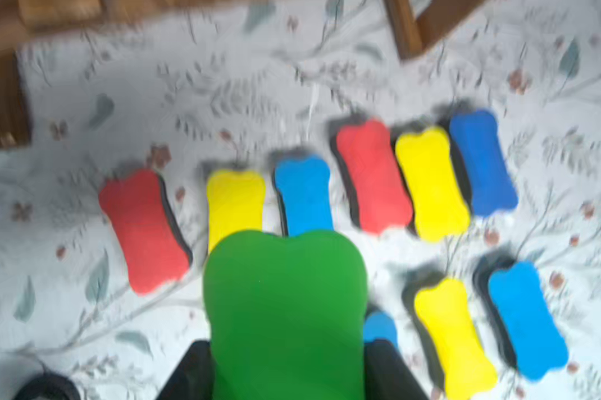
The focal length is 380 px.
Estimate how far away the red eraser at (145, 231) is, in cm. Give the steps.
Real size ~ 6.5 cm
Edge pixels: (125, 179), (165, 282)
Size in the image = sqrt((165 - 125)**2 + (282 - 179)**2) = 110 px
Depth = focal length * real size / size in the image = 380 * 6.5 / 110 = 22.5 cm
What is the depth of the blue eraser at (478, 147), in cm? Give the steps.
Real size ~ 6.5 cm
Edge pixels: (469, 113), (496, 210)
Size in the image = sqrt((496 - 469)**2 + (210 - 113)**2) = 101 px
Depth = focal length * real size / size in the image = 380 * 6.5 / 101 = 24.5 cm
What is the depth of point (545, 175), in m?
0.287
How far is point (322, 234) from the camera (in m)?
0.094
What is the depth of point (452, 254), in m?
0.272
